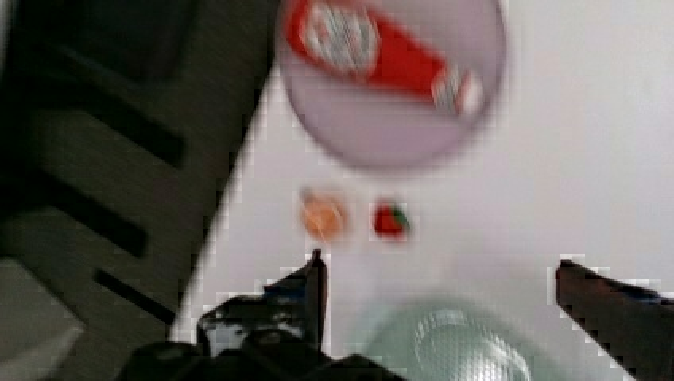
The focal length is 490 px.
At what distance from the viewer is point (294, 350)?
0.323 ft

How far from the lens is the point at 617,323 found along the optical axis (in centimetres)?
13.5

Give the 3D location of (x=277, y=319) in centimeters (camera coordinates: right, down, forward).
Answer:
(-1.5, 3.1, 11.3)

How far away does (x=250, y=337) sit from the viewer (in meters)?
0.11

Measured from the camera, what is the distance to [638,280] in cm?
40.8

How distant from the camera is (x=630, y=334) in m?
0.13

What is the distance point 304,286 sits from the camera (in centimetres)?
13.2

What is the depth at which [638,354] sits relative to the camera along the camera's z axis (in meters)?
0.12

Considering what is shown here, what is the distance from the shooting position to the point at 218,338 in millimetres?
105

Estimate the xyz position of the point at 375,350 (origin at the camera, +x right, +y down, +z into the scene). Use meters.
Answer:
(0.032, 0.168, 0.501)

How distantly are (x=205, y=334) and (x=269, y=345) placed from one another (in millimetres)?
16

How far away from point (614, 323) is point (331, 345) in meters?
0.41

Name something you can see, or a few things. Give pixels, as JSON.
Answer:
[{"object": "strainer", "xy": [450, 340]}]
